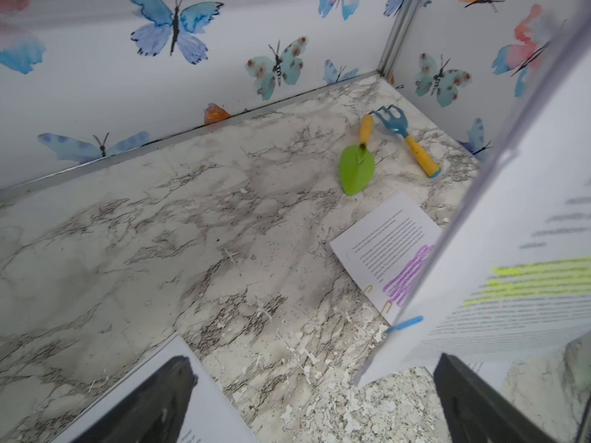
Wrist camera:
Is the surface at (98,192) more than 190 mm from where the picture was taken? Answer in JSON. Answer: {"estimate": true}
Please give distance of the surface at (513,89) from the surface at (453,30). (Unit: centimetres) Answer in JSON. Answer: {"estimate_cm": 19.3}
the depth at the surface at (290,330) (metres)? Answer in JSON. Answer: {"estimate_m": 0.330}
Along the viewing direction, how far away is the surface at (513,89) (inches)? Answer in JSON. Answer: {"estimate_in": 21.0}
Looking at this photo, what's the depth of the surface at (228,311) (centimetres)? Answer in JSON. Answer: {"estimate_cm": 33.1}
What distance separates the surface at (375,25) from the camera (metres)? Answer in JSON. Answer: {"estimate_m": 0.616}
